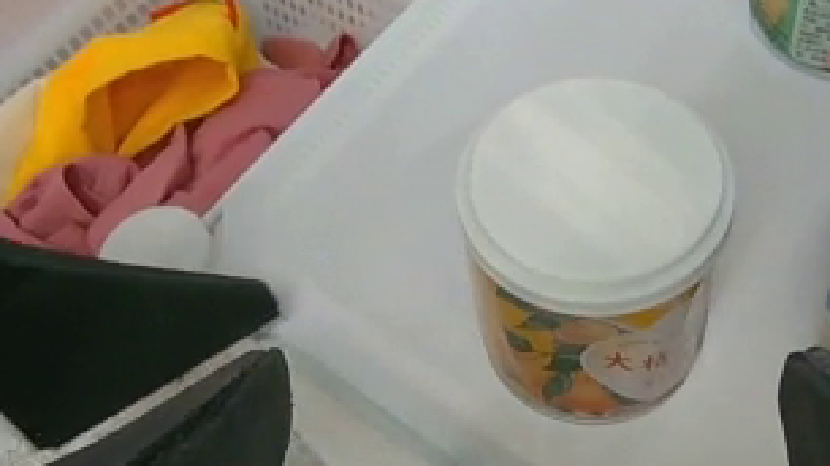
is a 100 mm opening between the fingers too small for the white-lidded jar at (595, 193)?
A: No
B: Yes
A
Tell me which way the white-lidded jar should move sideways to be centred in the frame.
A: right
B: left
B
